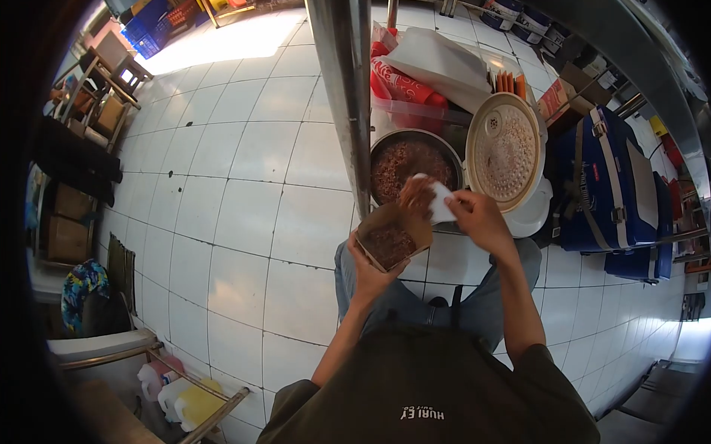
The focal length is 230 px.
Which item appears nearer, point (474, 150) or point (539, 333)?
point (539, 333)

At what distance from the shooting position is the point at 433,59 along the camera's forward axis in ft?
1.502

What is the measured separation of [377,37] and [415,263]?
2.505 feet

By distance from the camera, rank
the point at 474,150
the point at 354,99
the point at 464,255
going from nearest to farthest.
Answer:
1. the point at 354,99
2. the point at 474,150
3. the point at 464,255

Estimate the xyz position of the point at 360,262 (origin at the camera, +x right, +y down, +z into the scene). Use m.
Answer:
(0.009, 0.078, 0.444)

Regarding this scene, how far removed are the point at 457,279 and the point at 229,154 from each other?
1149 mm

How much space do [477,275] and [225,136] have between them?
52.88 inches

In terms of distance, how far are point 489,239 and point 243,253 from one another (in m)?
0.887

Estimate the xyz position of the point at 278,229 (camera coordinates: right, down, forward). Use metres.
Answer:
(-0.305, 0.030, 0.874)

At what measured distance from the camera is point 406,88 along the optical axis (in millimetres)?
447

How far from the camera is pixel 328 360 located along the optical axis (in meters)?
0.404

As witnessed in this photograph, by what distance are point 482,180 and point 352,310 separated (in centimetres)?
40.8

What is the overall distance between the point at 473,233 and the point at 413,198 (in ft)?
0.364

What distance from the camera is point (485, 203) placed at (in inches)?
12.09

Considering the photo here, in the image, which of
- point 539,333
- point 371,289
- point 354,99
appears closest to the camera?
point 354,99

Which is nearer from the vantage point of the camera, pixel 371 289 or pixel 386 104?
pixel 371 289

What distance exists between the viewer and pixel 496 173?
410 millimetres

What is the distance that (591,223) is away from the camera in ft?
1.536

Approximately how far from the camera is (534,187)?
29.3cm

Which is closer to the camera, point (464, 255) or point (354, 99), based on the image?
point (354, 99)

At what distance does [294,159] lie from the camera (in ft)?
3.037

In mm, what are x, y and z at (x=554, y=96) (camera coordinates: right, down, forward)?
(832, -546, 593)

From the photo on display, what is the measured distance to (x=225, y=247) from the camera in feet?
2.905
